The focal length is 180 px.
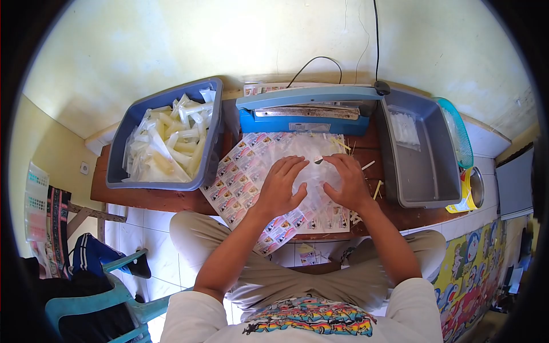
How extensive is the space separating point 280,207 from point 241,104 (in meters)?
0.295

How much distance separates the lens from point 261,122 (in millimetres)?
500

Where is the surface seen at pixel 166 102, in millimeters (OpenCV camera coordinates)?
(-413, -284, 512)

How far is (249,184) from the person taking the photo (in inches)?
19.98

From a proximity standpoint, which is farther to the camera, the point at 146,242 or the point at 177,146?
the point at 146,242

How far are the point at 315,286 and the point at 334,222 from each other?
197 mm

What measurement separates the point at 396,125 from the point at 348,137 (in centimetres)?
20.9

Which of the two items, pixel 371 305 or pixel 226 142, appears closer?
pixel 371 305

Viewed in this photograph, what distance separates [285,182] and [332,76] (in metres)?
0.393

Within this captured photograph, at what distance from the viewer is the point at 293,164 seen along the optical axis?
1.342 ft

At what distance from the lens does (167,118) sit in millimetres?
509

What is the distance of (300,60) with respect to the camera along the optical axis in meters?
0.439

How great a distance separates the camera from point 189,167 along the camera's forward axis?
0.466 metres

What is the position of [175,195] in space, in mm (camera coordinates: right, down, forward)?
(-351, 59, 529)

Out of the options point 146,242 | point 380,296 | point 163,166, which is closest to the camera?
point 380,296

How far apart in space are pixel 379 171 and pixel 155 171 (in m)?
0.699

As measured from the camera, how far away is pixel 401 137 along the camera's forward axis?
497 mm

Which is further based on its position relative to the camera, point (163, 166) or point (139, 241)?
point (139, 241)

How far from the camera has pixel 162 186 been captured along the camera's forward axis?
0.386 m

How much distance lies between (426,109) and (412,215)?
416 mm

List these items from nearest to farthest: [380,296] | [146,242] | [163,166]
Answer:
[380,296], [163,166], [146,242]

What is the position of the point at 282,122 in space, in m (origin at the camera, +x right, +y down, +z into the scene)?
(0.015, -0.164, 0.503)

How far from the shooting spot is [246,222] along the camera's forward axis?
37.6cm
